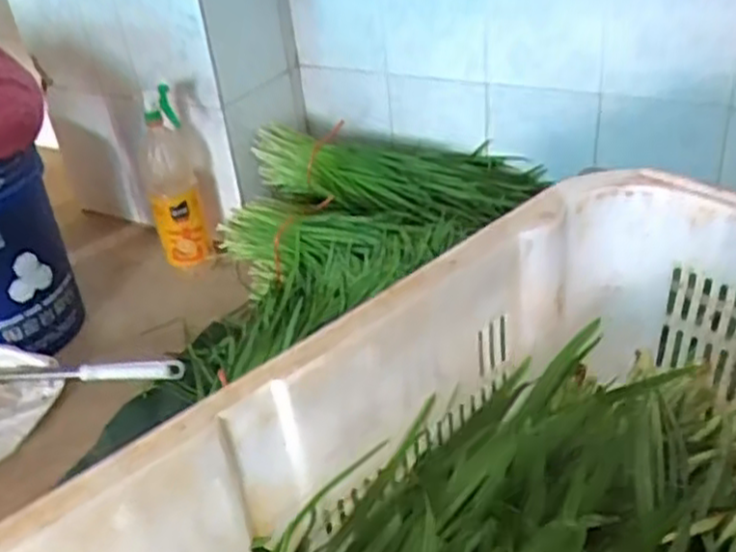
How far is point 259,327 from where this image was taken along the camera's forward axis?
3.782ft

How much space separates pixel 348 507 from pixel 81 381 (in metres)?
0.86

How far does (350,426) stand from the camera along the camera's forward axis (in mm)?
435

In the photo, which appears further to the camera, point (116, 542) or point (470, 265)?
point (470, 265)

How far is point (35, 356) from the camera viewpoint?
1.21 metres

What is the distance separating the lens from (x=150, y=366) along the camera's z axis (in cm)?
118.4

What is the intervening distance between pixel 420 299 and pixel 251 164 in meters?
1.00

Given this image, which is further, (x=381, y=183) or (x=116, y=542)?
(x=381, y=183)

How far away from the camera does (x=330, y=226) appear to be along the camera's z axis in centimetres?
122.4

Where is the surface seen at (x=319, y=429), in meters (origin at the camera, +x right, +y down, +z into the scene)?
(-0.026, 0.084, 0.418)

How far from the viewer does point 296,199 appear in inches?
56.13

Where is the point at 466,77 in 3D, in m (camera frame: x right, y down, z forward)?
(0.166, -0.335, 1.301)

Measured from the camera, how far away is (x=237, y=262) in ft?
4.54

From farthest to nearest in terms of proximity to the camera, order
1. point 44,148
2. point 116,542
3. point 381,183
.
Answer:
point 44,148 → point 381,183 → point 116,542

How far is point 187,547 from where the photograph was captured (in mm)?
379

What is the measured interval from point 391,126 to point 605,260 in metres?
0.88

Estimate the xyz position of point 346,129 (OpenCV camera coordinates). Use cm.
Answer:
(-3.8, -26.3, 138.3)

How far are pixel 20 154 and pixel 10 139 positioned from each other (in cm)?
3.2

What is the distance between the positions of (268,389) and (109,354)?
111.3cm

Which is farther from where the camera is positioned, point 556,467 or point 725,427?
point 725,427

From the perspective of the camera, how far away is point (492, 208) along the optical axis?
1356 mm

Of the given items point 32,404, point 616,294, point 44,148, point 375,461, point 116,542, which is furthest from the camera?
point 44,148

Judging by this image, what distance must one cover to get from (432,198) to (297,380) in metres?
0.96
